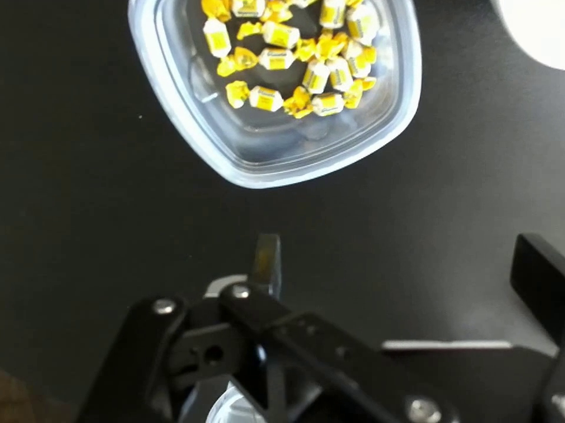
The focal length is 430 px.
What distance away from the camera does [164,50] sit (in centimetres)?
27.1

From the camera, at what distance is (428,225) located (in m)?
0.43

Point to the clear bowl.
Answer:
(269, 177)

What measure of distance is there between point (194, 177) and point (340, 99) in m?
0.14

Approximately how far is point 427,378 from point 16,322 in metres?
0.49

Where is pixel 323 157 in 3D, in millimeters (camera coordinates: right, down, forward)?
(31, -41, 326)

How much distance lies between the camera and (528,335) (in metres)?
0.56

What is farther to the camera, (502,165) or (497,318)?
(497,318)

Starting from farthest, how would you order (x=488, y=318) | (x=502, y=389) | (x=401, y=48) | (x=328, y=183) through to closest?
1. (x=488, y=318)
2. (x=328, y=183)
3. (x=401, y=48)
4. (x=502, y=389)

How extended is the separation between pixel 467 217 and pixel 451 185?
47mm

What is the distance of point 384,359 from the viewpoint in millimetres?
80

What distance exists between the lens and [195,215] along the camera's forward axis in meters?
0.40

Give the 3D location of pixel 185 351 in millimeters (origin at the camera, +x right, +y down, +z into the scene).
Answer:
(-24, 36, 112)

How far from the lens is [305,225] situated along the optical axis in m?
0.41

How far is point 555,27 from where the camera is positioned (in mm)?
258

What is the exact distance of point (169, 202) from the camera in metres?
0.39

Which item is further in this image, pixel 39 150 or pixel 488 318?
pixel 488 318

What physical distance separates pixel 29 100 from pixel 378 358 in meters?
0.33
